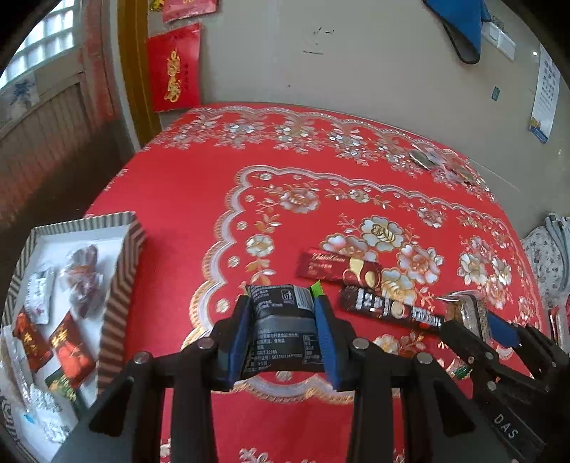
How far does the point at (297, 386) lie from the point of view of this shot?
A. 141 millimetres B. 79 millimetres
A. 141 millimetres
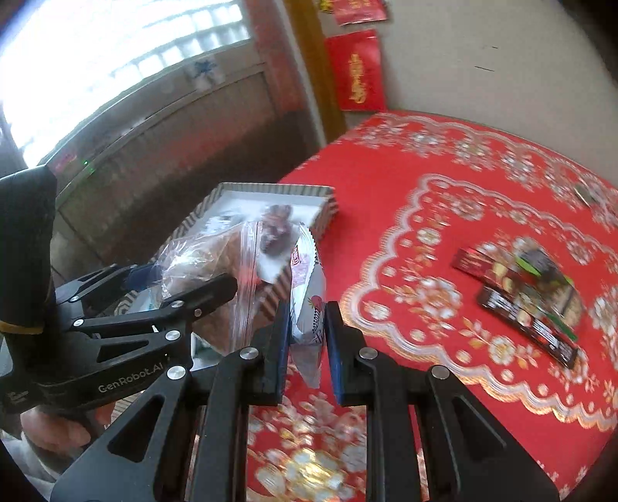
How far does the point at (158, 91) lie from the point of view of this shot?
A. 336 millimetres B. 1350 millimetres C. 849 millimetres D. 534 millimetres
A. 336 millimetres
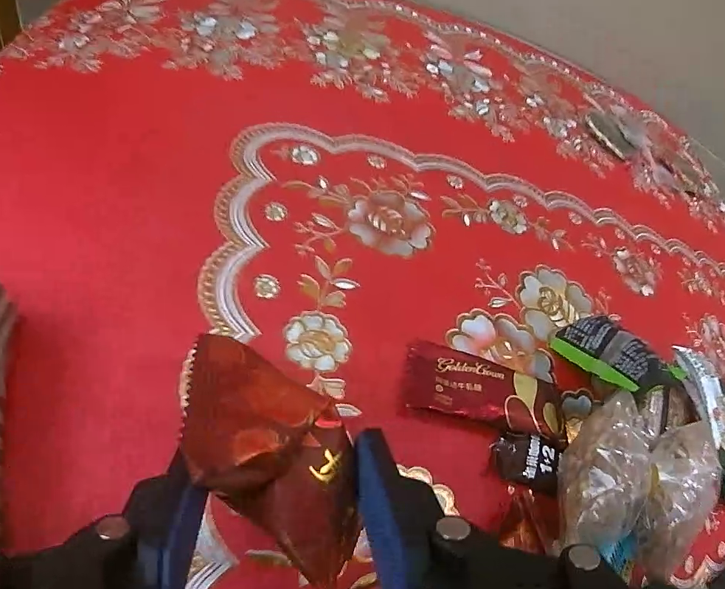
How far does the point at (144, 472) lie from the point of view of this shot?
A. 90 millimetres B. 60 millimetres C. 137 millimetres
C. 137 millimetres
